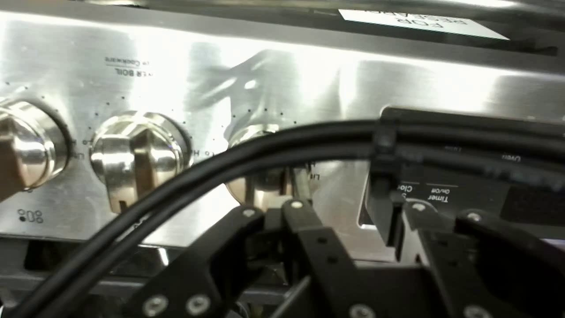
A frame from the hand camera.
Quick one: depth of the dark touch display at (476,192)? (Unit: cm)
20.8 cm
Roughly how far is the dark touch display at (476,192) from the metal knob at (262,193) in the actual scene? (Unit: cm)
14.1 cm
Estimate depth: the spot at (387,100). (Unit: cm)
18.4 cm
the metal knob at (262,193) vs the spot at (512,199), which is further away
the spot at (512,199)
